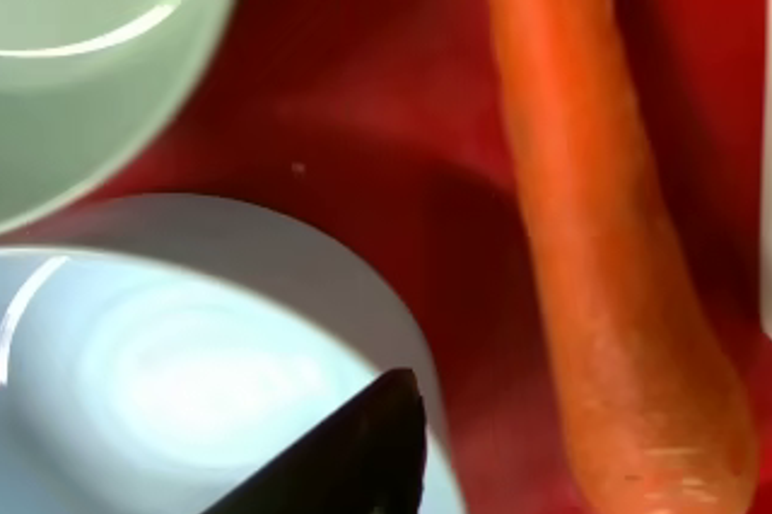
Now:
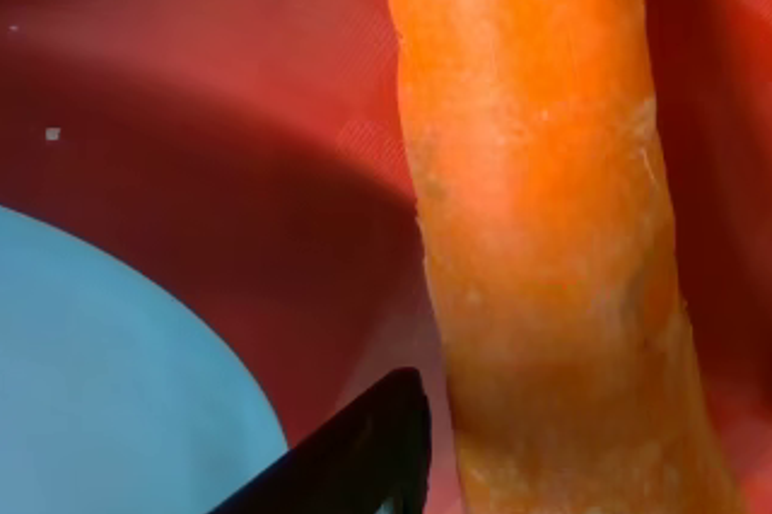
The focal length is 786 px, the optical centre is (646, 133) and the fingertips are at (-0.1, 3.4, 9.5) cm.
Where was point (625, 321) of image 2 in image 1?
[633, 211]
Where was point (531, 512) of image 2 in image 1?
[596, 336]
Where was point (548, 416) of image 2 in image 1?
[598, 268]
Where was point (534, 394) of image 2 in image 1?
[589, 255]
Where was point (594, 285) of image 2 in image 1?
[613, 189]
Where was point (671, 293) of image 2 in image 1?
[659, 202]
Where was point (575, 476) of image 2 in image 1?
[616, 310]
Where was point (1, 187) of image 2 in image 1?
[272, 199]
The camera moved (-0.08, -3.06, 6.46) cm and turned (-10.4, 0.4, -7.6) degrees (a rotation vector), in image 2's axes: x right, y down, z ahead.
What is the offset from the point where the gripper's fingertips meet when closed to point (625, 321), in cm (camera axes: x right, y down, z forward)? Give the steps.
Same point in image 1: (633, 211)
Lens distortion: small
Corrected for the turn = (633, 211) rotated by (10.4, -0.4, 7.6) degrees = (627, 66)
Parallax in y = 66 - 321 = -255 px
Pixels from centre = 66 - 133 = -67 px
Depth = (focal length * move down - pixels from centre * move ahead) / parallax = (786 * (-3.06) - (-67) * 6.46) / (-255) = (-2405.16 - (-432.82)) / (-255) = -1972.34 / (-255) = 7.7 cm
Right of the camera = (x - centre x) * depth / focal length = (625 - 646) * 7.7 / 786 = -0.2 cm
Down from the camera = (y - centre y) * depth / focal length = (321 - 133) * 7.7 / 786 = 1.8 cm
Offset = (right, down, depth) - fingertips = (-0.2, 1.8, 7.7) - (-0.1, 3.4, 9.5) = (-0.1, -1.6, -1.8) cm
Would closing now pinch that exact spot? no
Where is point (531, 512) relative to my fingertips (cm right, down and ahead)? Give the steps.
Same point in image 1: (596, 336)
Lens distortion: small
Corrected for the turn = (596, 336) rotated by (10.4, -0.4, 7.6) degrees = (576, 181)
Parallax in y = 181 - 512 = -331 px
Pixels from centre = 181 - 133 = 48 px
Depth = (focal length * move down - pixels from centre * move ahead) / parallax = (786 * (-3.06) - 48 * 6.46) / (-331) = (-2405.16 - 310.08) / (-331) = -2715.24 / (-331) = 8.2 cm
Right of the camera = (x - centre x) * depth / focal length = (531 - 646) * 8.2 / 786 = -1.2 cm
Down from the camera = (y - centre y) * depth / focal length = (512 - 133) * 8.2 / 786 = 4.0 cm
Offset = (right, down, depth) - fingertips = (-1.2, 4.0, 8.2) - (-0.1, 3.4, 9.5) = (-1.1, 0.6, -1.3) cm
Would closing now pinch that exact spot? yes
